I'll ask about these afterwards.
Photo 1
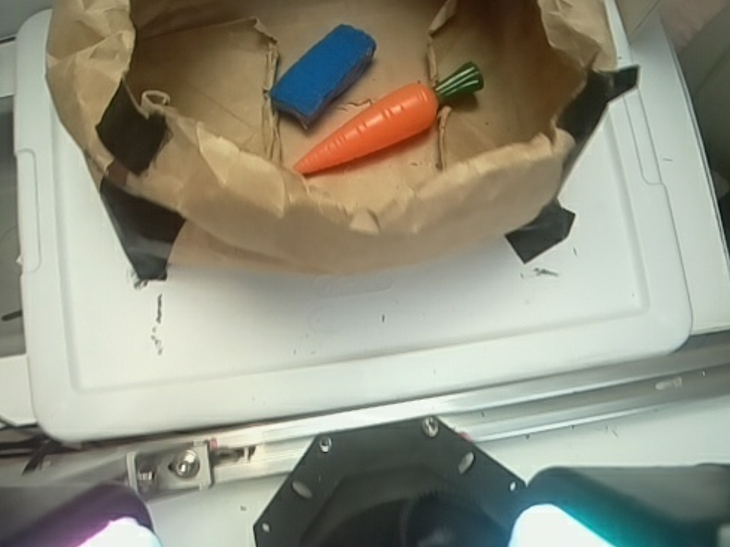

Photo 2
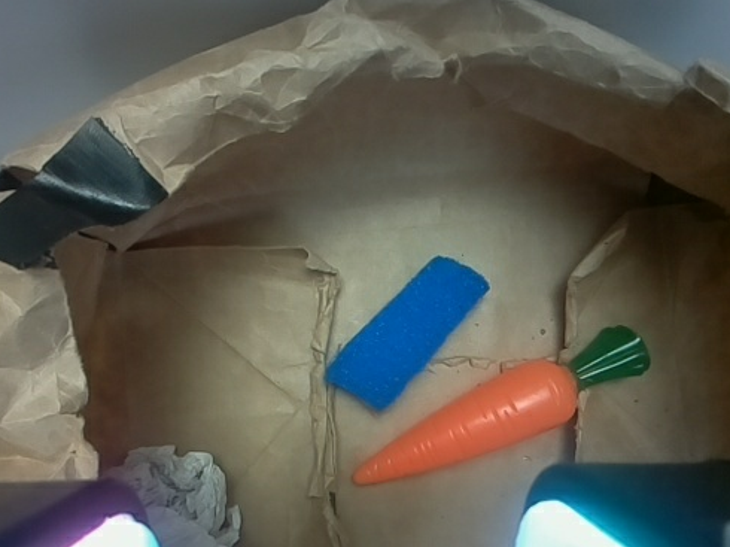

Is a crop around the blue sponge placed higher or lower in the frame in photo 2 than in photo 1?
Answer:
lower
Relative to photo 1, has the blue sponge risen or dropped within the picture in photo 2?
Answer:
dropped
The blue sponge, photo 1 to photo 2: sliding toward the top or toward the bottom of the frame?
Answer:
toward the bottom
